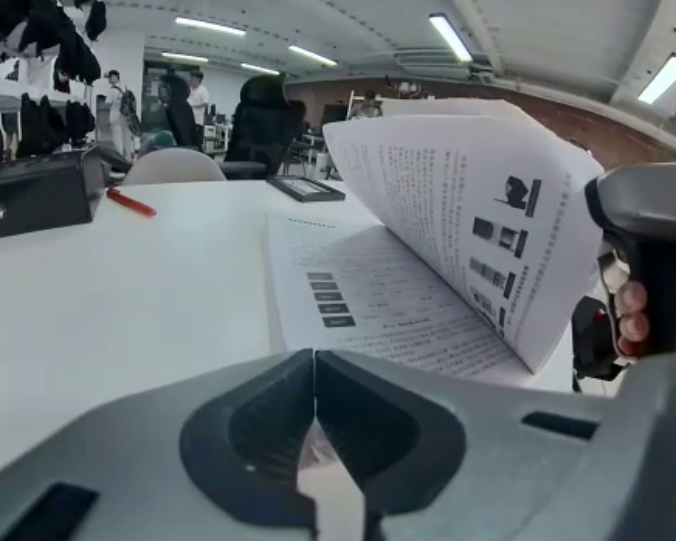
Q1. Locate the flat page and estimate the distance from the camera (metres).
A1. (380, 306), 0.19 m

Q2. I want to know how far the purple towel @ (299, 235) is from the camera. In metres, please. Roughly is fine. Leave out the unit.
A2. No purple towel in view.

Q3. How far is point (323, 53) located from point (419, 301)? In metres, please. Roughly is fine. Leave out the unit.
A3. 5.48

